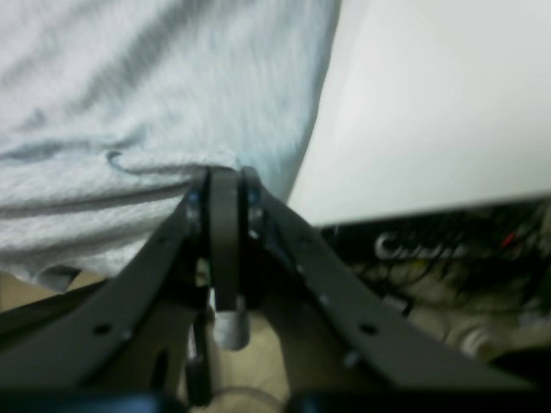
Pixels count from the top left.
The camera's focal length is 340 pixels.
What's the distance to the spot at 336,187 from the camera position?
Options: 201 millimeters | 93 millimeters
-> 201 millimeters
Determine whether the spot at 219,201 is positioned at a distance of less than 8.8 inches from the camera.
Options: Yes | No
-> Yes
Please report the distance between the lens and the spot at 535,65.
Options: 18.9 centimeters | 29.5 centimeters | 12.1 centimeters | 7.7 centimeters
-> 18.9 centimeters
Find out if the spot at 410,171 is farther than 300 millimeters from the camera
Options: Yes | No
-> No
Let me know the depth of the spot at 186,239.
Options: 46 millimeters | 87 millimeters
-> 87 millimeters
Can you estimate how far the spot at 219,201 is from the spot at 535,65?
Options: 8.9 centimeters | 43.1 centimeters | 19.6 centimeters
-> 19.6 centimeters
